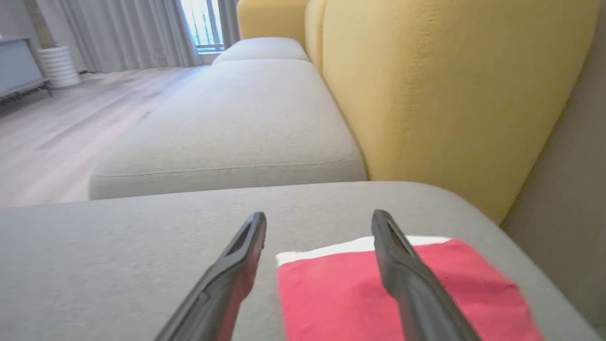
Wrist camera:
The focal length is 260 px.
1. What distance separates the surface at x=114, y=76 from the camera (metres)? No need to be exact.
3.00 m
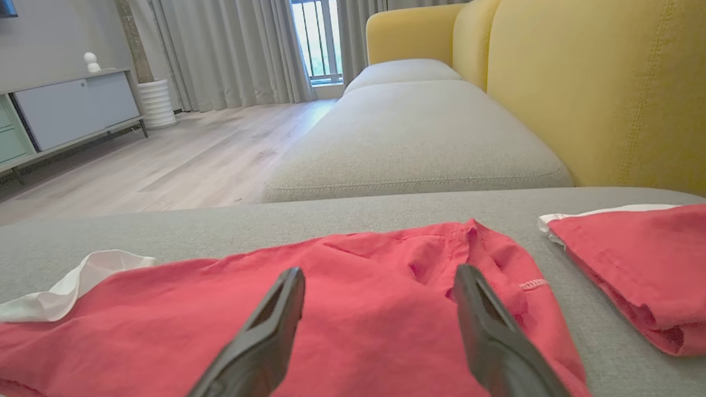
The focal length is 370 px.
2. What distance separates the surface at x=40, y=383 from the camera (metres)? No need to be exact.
0.21 m
